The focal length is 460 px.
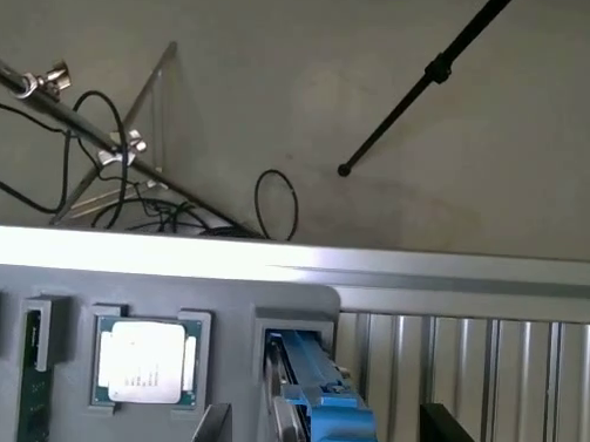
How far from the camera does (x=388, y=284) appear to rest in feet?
0.893

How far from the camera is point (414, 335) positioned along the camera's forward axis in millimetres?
272

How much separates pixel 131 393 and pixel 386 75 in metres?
1.087

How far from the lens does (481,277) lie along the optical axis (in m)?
0.277

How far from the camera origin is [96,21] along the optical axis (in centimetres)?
111.1

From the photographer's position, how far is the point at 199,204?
0.981 m

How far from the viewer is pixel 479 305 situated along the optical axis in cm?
27.6

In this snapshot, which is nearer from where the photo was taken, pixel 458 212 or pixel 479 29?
pixel 479 29

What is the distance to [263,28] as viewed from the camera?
1150mm

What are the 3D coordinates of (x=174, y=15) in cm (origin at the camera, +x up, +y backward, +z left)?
(49.6, -113.0, 29.2)

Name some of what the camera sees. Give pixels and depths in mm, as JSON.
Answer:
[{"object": "disk", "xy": [329, 423], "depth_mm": 107}, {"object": "square silver CPU chip", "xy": [147, 360], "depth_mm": 238}, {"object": "grey holder", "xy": [151, 287], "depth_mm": 254}, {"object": "green memory stick", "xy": [36, 365], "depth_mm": 225}]

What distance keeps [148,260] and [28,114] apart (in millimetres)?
1013

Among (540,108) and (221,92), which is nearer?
(221,92)

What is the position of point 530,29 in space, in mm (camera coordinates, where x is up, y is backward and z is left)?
(499, -1220, -616)

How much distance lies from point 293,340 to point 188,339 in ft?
0.211

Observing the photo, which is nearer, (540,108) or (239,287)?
(239,287)

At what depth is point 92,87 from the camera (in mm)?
1097

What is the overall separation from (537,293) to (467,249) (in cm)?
92.4
